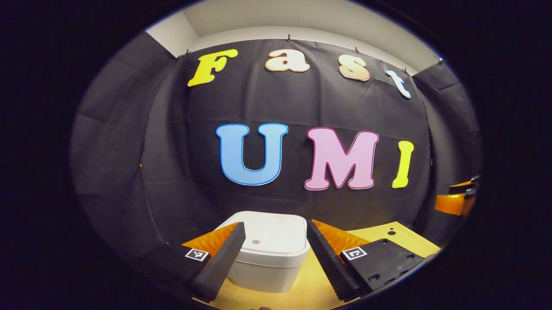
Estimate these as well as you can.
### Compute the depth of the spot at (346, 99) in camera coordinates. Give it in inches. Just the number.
21.2

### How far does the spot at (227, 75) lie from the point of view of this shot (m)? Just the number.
0.564

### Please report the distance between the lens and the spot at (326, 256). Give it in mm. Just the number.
70

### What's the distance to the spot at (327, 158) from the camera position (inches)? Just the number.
22.4

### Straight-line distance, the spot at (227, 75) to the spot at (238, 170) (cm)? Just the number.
56.4

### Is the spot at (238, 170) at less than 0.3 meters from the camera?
no

